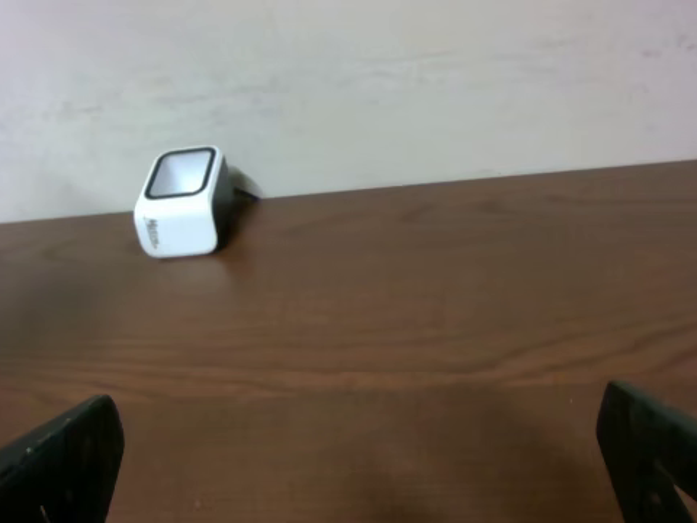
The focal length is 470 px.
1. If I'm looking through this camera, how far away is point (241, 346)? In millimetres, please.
376 mm
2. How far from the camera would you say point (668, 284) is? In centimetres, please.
36.5 cm
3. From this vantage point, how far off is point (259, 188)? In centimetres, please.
60.4 cm
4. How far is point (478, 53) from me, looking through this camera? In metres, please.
0.497 m
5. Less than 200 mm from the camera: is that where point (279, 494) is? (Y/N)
N
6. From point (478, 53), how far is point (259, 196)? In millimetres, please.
310 mm
